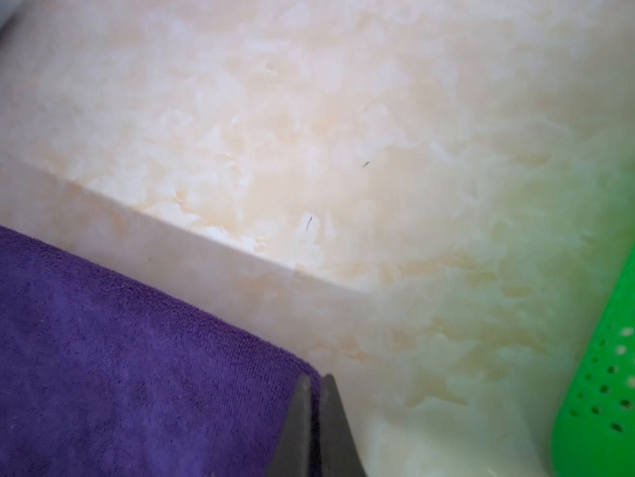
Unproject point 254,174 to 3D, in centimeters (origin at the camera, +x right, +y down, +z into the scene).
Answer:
(-4.0, -3.8, 16.8)

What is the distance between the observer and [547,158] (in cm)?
15.1

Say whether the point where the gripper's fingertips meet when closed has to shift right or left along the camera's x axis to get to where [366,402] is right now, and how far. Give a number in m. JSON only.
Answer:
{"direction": "right", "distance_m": 0.027}

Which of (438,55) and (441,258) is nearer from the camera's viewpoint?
(441,258)

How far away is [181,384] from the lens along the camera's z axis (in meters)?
0.13

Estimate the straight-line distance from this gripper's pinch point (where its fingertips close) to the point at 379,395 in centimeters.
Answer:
5.4

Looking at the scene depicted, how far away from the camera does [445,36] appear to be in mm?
178

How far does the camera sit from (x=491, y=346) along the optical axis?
131mm

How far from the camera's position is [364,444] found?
0.13 m

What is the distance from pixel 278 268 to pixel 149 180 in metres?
0.11

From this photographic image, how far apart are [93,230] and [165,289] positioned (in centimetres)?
6.7

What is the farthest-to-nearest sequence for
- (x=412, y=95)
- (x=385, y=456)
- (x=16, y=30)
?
(x=16, y=30)
(x=412, y=95)
(x=385, y=456)

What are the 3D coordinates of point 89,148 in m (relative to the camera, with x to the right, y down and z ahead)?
(-0.163, -0.060, 0.188)

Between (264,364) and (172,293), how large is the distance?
70 millimetres

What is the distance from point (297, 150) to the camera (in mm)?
169

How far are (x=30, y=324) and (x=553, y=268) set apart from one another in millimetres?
289

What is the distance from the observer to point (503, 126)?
0.16 meters

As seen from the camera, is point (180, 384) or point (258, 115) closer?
point (180, 384)

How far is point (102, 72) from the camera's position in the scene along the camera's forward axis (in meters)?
0.20

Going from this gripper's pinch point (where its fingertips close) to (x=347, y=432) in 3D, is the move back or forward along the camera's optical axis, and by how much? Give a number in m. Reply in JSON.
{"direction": "back", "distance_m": 0.026}

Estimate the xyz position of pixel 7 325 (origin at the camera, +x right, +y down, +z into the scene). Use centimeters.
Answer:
(-18.4, 4.8, 15.4)

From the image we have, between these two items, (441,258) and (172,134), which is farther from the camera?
(172,134)

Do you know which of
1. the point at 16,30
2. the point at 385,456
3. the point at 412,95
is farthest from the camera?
the point at 16,30

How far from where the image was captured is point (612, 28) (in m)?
0.17

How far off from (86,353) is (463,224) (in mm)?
216

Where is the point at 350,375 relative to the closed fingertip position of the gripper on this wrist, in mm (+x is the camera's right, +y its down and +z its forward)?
(19, 14, 40)

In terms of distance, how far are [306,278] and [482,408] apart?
0.333ft
